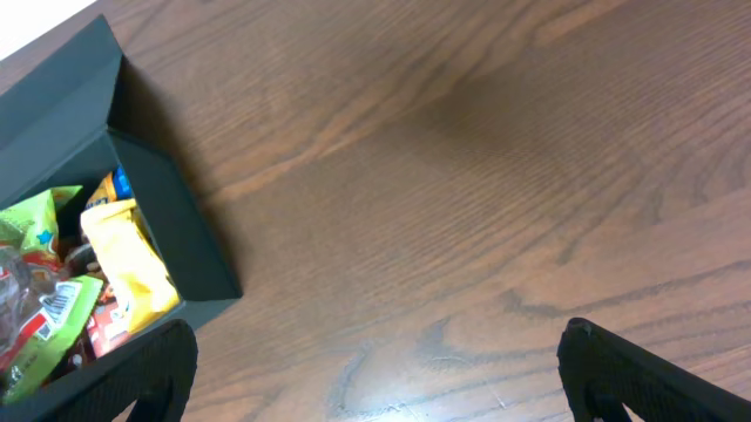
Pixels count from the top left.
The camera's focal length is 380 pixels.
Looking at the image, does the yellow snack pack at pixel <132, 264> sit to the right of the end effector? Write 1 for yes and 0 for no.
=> 0
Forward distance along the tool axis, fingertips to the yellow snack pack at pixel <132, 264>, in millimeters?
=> 189
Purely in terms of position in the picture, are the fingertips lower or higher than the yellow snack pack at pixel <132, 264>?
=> lower
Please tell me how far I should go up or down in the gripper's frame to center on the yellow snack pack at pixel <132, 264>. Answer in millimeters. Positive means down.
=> 98
